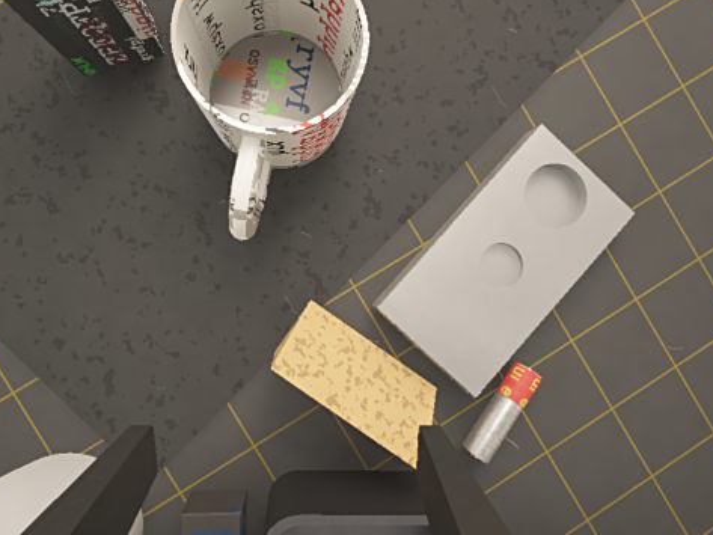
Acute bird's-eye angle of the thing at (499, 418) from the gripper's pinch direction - 56 deg
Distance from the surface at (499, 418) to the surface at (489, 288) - 0.063 m
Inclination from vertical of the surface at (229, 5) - 1 deg
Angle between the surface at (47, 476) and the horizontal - 85 deg
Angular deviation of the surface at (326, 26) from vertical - 2 deg
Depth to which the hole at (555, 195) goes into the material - 0.007 m
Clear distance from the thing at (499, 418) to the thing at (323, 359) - 0.025 m
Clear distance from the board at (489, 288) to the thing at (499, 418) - 0.008 m
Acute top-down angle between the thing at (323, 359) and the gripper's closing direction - 35 deg
